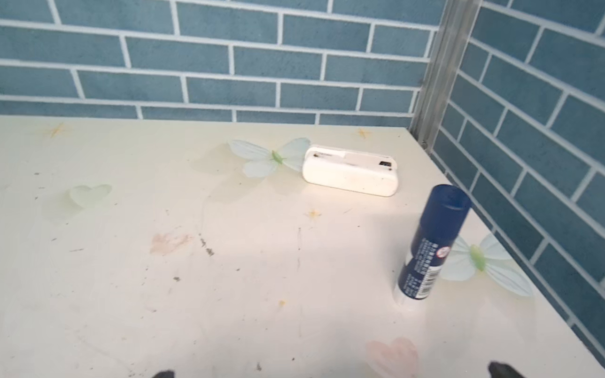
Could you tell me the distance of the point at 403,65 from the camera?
1.567 feet

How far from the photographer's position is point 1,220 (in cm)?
27.8

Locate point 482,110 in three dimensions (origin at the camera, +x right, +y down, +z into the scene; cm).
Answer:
(24.4, -9.8, 41.5)

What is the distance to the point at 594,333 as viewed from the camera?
0.270 metres

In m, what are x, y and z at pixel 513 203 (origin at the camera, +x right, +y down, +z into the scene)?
(0.257, 0.017, 0.366)

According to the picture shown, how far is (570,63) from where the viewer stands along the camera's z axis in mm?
301

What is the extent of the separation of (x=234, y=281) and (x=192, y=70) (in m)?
0.307

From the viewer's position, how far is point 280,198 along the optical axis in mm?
337

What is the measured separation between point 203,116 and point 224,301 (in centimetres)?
31.4

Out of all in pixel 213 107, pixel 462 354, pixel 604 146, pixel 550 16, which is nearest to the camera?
pixel 462 354

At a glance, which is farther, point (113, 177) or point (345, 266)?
point (113, 177)

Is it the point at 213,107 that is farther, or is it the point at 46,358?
the point at 213,107

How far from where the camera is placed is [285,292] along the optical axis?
24.4cm

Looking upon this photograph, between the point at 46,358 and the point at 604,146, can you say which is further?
the point at 604,146

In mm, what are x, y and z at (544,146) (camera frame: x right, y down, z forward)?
(263, -42, 327)

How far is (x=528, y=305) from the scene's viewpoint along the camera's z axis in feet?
0.830

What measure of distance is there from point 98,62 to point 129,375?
37.9cm

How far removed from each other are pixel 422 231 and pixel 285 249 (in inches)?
4.83

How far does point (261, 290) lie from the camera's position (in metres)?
0.245

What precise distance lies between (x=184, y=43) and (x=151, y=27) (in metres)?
0.040

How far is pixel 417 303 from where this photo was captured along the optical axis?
0.776ft

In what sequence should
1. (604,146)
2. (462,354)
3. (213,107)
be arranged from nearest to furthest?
(462,354), (604,146), (213,107)

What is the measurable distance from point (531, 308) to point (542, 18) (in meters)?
0.286
